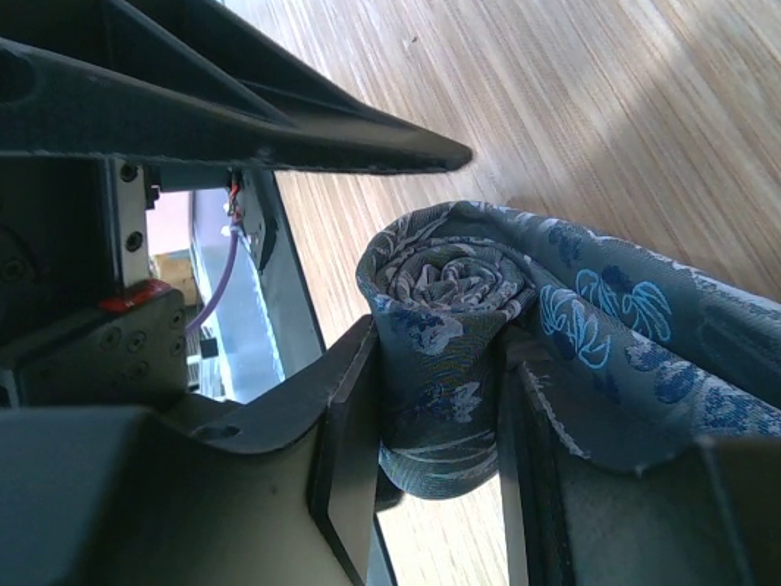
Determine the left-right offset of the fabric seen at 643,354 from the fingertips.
right 3.7 cm

